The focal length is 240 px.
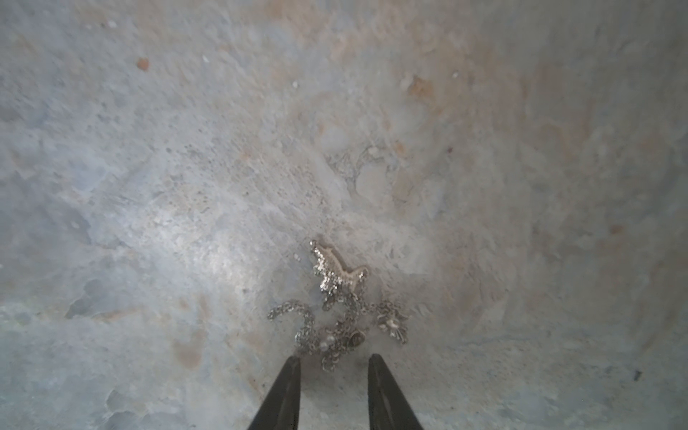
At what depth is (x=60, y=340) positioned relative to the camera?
9.2 centimetres

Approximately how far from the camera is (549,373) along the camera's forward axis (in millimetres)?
106

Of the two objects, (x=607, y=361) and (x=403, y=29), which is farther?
(x=607, y=361)

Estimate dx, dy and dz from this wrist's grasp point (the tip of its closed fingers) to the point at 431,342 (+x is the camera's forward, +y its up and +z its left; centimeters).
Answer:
(0.5, 0.6, -4.0)

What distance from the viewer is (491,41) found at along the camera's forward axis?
0.08 m

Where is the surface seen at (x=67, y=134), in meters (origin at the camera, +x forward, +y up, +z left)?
(0.080, 0.029, 0.088)

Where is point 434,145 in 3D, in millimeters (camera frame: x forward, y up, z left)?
(86, 28, -36)

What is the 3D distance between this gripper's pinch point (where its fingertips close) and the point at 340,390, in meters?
0.01

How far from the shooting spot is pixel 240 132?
0.270 ft

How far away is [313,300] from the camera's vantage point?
0.308 feet

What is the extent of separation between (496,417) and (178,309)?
0.14m

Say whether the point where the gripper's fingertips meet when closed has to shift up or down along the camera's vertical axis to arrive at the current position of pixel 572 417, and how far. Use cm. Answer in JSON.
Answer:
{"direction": "down", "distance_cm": 3.1}

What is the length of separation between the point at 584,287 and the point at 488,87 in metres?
0.09

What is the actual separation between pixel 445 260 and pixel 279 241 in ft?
0.21

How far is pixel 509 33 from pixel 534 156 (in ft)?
0.13

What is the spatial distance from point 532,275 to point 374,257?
0.07 m

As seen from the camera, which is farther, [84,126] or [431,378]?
[431,378]

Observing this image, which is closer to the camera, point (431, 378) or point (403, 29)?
point (403, 29)

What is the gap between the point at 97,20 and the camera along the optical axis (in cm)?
7.5

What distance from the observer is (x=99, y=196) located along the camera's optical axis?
0.274 feet

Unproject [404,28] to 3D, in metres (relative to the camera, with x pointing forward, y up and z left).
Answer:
(0.079, 0.061, -0.024)

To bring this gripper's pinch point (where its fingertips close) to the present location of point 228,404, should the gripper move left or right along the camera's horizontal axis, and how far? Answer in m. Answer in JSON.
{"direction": "left", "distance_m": 0.044}

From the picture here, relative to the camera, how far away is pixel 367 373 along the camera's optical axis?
10.1cm

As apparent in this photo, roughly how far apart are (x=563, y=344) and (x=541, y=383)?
19 millimetres

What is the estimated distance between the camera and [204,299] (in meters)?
0.09
